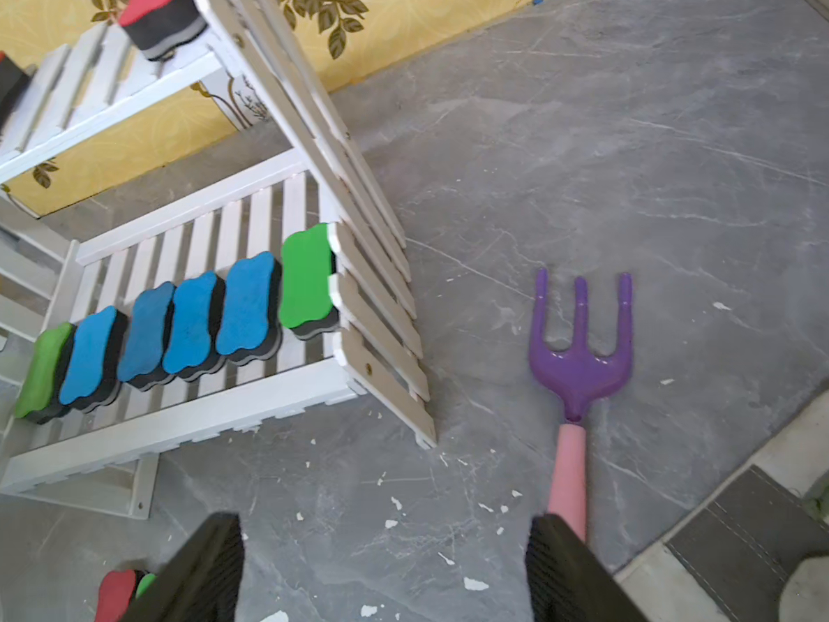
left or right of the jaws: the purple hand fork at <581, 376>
right
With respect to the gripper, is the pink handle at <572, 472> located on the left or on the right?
right
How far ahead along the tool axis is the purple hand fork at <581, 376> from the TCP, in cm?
approx. 21.4 centimeters
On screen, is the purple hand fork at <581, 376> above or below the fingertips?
above
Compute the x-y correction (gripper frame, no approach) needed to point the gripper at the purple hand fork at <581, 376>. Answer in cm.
14.8 centimeters right, then 13.0 centimeters down
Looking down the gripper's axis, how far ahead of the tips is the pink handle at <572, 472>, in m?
approx. 0.159 meters
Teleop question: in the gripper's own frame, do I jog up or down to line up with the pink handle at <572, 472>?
down
